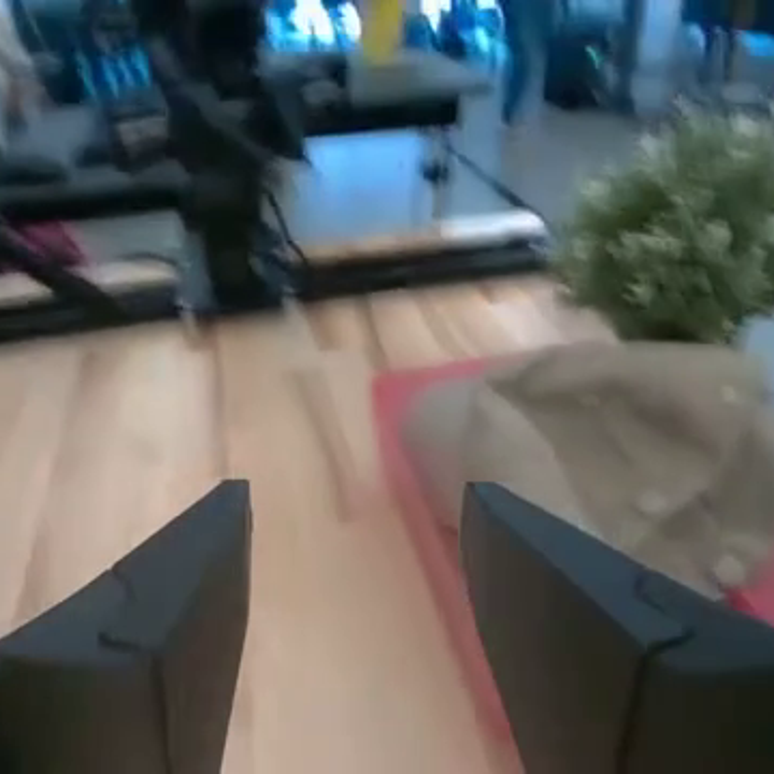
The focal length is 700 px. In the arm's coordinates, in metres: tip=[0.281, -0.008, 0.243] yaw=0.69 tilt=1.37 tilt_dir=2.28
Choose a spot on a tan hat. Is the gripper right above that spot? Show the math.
Tan hat: pixel (626, 465)
Where the gripper would land: below the picture
Offset right in the picture ≈ 0.147 m
Offset up in the picture ≈ 0.207 m
Picture right, in the arm's axes = (cos(yaw), sin(yaw)) = (cos(0.69), sin(0.69)) = (0.771, 0.637)
Picture up, in the arm's axes = (-sin(yaw), cos(yaw)) = (-0.637, 0.771)
Move = offset right × picture right + offset up × picture up = 0.147 × (0.771, 0.637) + 0.207 × (-0.637, 0.771) = (-0.019, 0.253) m
New position = tip + move = (0.281, -0.008) + (-0.019, 0.253) = (0.262, 0.245) m
Length of the move = √((-0.019)² + 0.253²) = 0.254 m
Lined up (within 0.02 m)? 0.254 ≥ 0.02, so no
